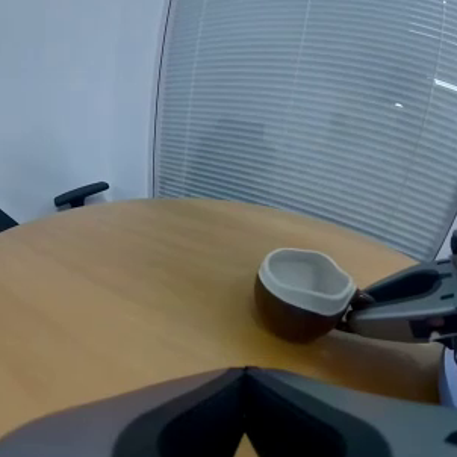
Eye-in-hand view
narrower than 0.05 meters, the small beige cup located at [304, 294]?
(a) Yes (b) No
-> b
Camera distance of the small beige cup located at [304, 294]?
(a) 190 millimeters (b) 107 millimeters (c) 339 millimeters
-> a
